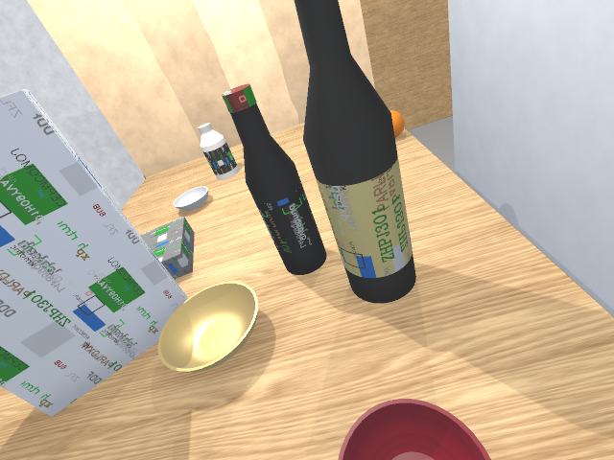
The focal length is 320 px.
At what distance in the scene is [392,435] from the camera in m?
0.232

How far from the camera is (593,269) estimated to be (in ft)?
1.971

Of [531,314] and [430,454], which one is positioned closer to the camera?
[430,454]

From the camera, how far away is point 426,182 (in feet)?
1.646

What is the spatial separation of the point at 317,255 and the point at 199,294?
15.7 centimetres

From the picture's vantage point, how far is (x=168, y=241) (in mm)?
524

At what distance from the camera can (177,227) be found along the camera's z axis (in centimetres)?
55.4

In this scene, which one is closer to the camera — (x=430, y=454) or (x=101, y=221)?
(x=430, y=454)

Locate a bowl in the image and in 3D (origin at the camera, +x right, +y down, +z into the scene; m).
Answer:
(191, 197), at (-0.263, -0.073, 0.723)

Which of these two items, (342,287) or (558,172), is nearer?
(342,287)

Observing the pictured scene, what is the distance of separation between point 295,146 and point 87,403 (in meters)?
0.652

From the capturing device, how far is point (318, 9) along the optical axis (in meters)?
0.210

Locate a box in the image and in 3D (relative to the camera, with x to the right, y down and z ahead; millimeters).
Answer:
(67, 268), at (-239, 39, 317)

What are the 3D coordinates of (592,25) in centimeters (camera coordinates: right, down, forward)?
(41.4, -29.7, 46.0)

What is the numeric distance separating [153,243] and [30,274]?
0.763 ft

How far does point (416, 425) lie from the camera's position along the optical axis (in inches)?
9.01

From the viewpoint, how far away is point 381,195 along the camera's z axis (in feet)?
0.881

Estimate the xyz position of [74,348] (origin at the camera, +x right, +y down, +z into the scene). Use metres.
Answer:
(-0.253, 0.129, 0.345)

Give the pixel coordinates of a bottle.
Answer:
(275, 187)

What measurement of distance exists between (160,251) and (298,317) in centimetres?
27.1
